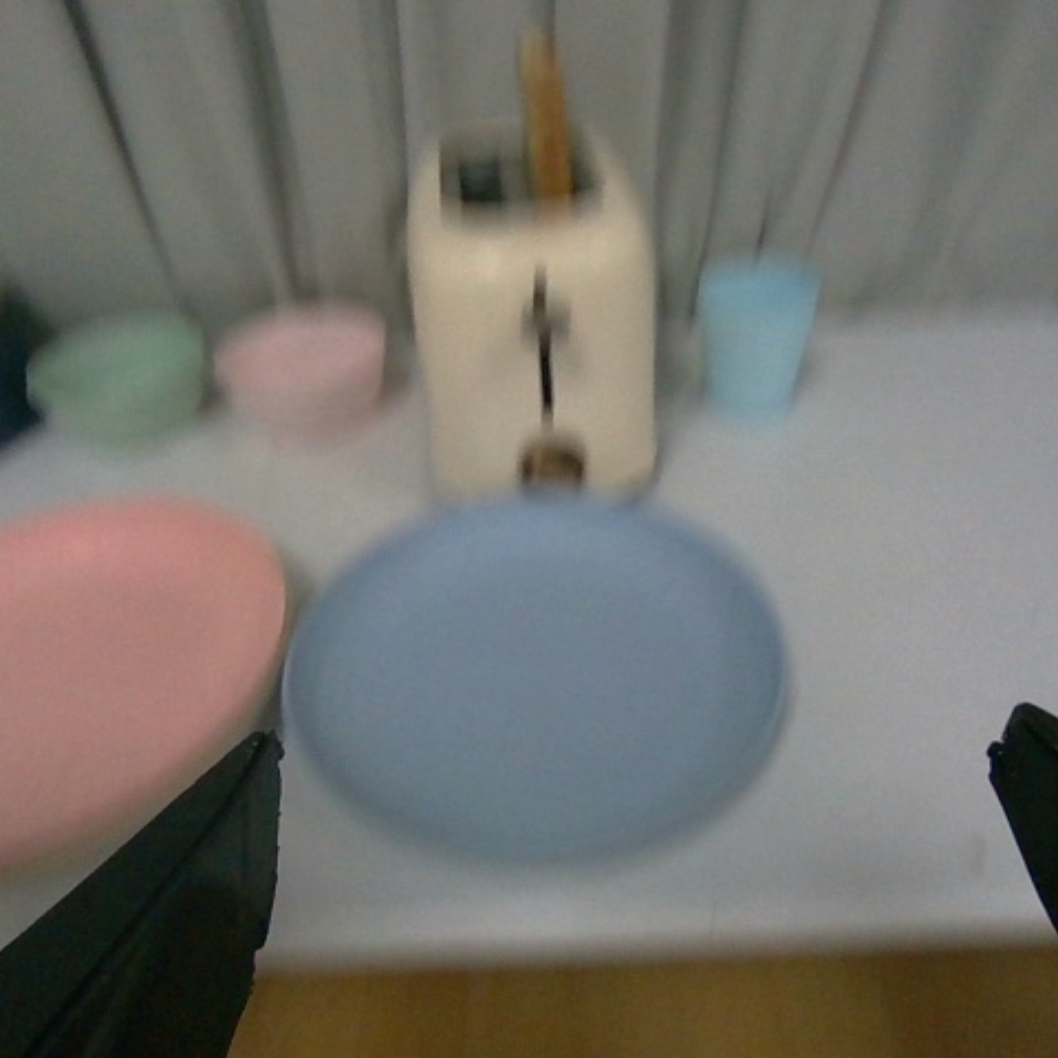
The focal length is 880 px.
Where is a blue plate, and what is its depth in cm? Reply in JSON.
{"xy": [538, 677], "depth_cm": 41.7}
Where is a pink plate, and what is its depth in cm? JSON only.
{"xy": [54, 673], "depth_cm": 43.8}
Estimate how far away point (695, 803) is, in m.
0.348
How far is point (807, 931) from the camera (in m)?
0.320
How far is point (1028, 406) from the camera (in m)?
0.582
